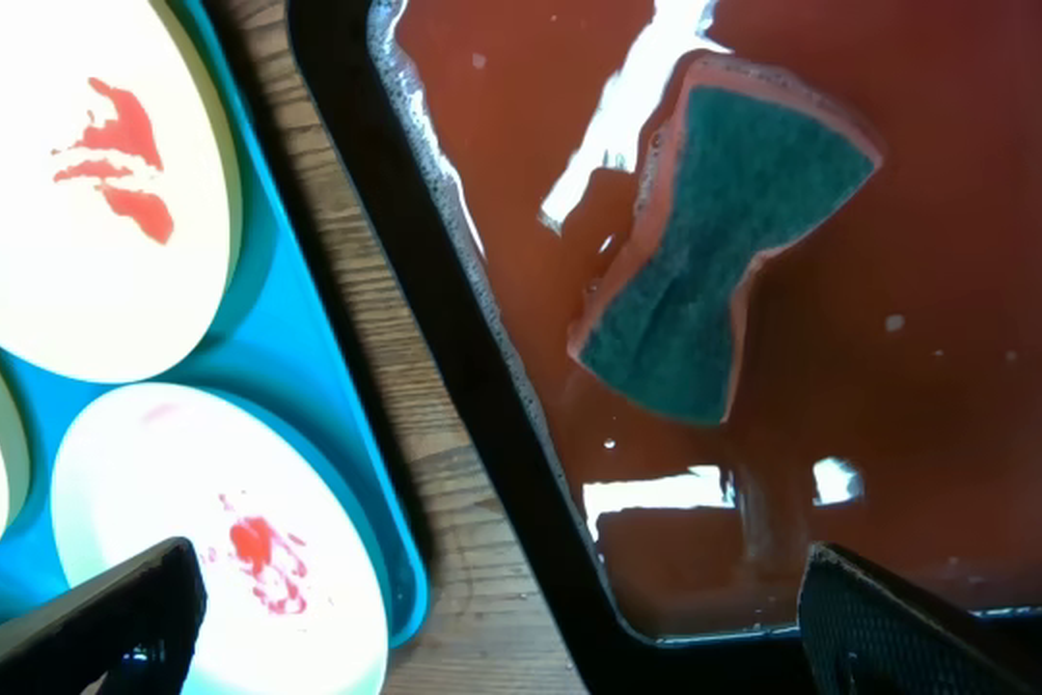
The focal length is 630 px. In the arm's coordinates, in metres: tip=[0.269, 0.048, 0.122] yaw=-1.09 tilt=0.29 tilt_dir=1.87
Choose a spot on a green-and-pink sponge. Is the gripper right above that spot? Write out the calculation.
Green-and-pink sponge: at (726, 251)
Spot straight below the gripper: (597, 341)
Error right in the picture ≈ 0.032 m
Error up in the picture ≈ 0.029 m
Picture right, in the arm's axes = (cos(yaw), sin(yaw)) = (cos(-1.09), sin(-1.09)) = (0.462, -0.887)
Picture up, in the arm's axes = (-sin(yaw), cos(yaw)) = (0.887, 0.462)
Move = error right × picture right + error up × picture up = 0.032 × (0.462, -0.887) + 0.029 × (0.887, 0.462) = (0.041, -0.015) m
Goal = tip + move = (0.269, 0.048) + (0.041, -0.015) = (0.310, 0.033) m
Length of the move = √(0.041² + (-0.015)²) = 0.044 m
Lined up (within 0.02 m)? 0.044 ≥ 0.02, so no
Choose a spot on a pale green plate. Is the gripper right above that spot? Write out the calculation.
Pale green plate: at (60, 184)
Spot straight below the gripper: (597, 341)
Error right in the picture ≈ -0.221 m
Error up in the picture ≈ 0.035 m
Picture right, in the arm's axes = (cos(yaw), sin(yaw)) = (cos(-1.09), sin(-1.09)) = (0.462, -0.887)
Picture up, in the arm's axes = (-sin(yaw), cos(yaw)) = (0.887, 0.462)
Move = error right × picture right + error up × picture up = -0.221 × (0.462, -0.887) + 0.035 × (0.887, 0.462) = (-0.071, 0.212) m
Goal = tip + move = (0.269, 0.048) + (-0.071, 0.212) = (0.198, 0.260) m
Length of the move = √((-0.071)² + 0.212²) = 0.224 m
Lined up (within 0.02 m)? 0.224 ≥ 0.02, so no
